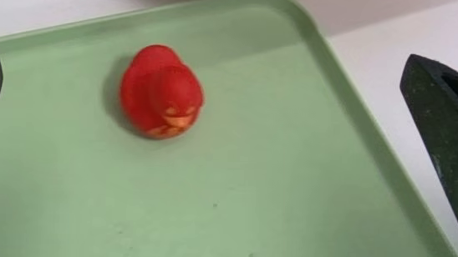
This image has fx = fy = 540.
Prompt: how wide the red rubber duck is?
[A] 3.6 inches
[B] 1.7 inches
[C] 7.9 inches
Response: B

